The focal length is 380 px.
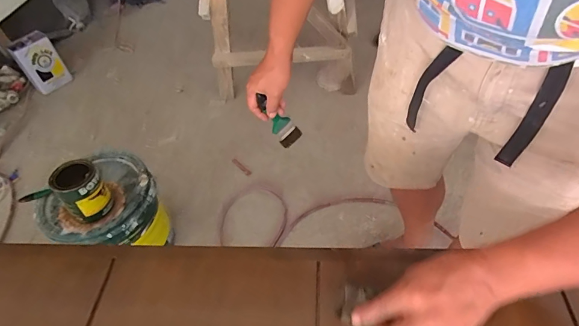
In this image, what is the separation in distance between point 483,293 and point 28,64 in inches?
83.30

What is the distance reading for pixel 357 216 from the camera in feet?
4.278

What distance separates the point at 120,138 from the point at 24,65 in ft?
1.843

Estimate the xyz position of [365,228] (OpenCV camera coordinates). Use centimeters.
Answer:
(25.4, 21.8, 126.6)

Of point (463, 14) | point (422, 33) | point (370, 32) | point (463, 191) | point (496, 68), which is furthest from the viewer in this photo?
point (370, 32)

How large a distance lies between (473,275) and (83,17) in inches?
108.37

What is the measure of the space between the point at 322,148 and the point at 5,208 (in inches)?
49.05

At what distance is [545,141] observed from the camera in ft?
1.615

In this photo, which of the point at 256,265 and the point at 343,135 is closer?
the point at 256,265

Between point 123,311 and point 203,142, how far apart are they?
119.3 centimetres

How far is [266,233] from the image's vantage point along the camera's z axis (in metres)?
1.275

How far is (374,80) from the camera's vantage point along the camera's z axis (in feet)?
2.218

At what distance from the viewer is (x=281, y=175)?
1.436 meters

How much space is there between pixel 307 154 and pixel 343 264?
1.025 m

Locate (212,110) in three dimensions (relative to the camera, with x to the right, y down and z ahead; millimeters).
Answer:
(-359, -246, 1774)

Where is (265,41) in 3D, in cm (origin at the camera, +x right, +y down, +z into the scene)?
(-14.7, -75.2, 234.0)

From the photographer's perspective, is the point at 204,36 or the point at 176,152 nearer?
the point at 176,152

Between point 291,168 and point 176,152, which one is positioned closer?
point 291,168

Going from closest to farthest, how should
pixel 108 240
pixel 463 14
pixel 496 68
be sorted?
pixel 463 14 → pixel 496 68 → pixel 108 240

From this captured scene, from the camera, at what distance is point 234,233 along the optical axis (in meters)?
1.283

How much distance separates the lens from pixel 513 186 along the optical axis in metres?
0.572

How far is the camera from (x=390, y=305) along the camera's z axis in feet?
1.350

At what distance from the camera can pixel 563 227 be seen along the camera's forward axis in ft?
1.170
